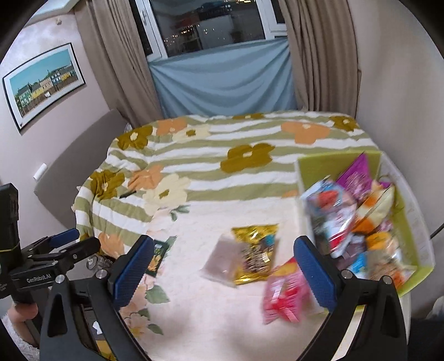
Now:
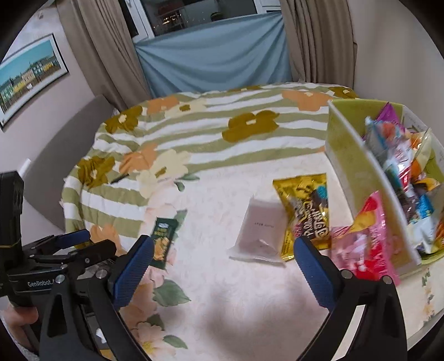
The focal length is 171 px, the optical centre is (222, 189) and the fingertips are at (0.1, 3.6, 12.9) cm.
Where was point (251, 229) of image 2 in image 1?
[215, 259]
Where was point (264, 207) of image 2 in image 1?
[230, 243]
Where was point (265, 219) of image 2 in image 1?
[226, 253]
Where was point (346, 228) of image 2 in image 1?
[276, 270]
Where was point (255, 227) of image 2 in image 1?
[218, 258]
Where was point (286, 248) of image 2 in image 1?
[238, 275]
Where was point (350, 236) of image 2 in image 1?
[272, 278]
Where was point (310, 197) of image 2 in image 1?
[259, 242]
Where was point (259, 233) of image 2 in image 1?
[220, 262]
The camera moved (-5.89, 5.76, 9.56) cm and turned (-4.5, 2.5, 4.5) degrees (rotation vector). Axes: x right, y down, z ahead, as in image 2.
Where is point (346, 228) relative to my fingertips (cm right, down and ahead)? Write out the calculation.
Same point in image 1: (276, 270)
Lens distortion: too large to triangulate
Estimated depth ≈ 15.9 cm
Right of the camera ≈ 14.8 cm
Down from the camera ≈ 4.6 cm
Offset = (right, down, depth) - fingertips = (14.8, 4.6, 15.9) - (0.1, 3.6, 12.9) = (14.7, 1.0, 3.0) cm
Between the fingers? no
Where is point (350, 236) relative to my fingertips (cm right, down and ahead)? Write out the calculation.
Same point in image 1: (272, 278)
Lens distortion: too large to triangulate
Estimated depth ≈ 14.1 cm
Right of the camera ≈ 13.9 cm
Down from the camera ≈ 5.0 cm
Offset = (right, down, depth) - fingertips = (13.9, 5.0, 14.1) - (0.1, 3.6, 12.9) = (13.8, 1.4, 1.2) cm
Between the fingers? no
